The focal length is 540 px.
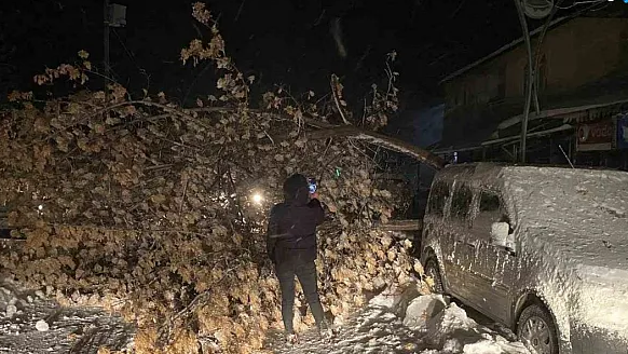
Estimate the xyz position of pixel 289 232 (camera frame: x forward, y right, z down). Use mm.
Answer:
(5405, -246, 562)

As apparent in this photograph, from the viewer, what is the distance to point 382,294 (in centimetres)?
691

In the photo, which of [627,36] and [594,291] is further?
[627,36]

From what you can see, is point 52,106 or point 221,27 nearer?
point 52,106

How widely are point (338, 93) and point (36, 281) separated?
514 cm

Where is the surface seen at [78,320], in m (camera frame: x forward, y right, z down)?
(6.35, -2.84, 1.72)

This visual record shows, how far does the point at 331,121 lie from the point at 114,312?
4.93 metres

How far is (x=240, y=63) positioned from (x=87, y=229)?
77.6 feet

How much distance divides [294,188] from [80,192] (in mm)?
3443

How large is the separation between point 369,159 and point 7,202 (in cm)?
543

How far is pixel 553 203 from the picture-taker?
5768 mm

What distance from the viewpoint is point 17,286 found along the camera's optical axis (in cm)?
721

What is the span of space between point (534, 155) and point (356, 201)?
13.2 meters

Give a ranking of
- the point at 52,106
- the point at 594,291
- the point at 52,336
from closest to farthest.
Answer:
the point at 594,291 < the point at 52,336 < the point at 52,106

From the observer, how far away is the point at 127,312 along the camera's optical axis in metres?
5.71

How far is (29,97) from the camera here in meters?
7.17

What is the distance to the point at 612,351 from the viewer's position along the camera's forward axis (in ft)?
14.5

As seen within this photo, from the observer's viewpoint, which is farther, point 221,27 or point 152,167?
point 221,27

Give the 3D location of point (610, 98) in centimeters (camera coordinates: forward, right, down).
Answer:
(1333, 721, -190)

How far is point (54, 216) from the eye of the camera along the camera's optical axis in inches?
276

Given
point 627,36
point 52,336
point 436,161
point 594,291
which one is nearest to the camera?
point 594,291

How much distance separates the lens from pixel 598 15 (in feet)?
54.0

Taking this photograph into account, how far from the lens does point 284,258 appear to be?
5443mm
